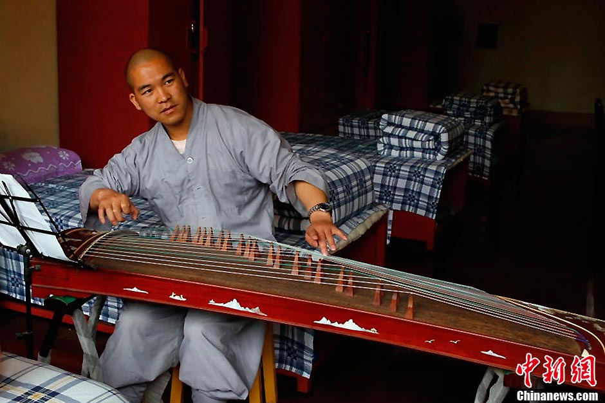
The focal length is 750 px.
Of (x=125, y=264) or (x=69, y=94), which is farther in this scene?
(x=69, y=94)

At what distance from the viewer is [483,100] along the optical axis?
20.8 ft

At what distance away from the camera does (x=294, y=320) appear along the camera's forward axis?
5.32 ft

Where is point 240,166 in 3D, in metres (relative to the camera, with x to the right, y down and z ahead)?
(-0.19, -0.11, 2.36)

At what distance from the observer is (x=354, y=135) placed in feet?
18.4

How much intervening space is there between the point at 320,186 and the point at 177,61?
7.57 feet

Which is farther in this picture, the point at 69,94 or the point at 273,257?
the point at 69,94

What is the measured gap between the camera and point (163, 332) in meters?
2.07

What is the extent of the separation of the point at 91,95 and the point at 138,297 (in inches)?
103

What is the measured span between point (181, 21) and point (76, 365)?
224 centimetres

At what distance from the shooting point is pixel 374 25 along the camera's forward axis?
26.2 feet

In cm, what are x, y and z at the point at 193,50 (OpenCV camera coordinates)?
(-65, -90, 449)

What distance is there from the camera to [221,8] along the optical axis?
500cm

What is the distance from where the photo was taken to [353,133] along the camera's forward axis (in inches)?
221

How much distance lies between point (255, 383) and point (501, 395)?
33.4 inches

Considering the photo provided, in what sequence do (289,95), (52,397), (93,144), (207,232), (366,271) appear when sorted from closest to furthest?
(52,397), (366,271), (207,232), (93,144), (289,95)

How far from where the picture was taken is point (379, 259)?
11.0ft

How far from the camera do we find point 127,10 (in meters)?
3.95

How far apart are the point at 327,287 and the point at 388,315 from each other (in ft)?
0.66

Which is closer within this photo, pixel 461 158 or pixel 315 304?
pixel 315 304

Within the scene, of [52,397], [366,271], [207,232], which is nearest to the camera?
[52,397]

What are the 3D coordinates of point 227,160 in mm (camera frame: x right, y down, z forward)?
(-232, -127, 2330)

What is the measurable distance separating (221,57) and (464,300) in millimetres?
3727
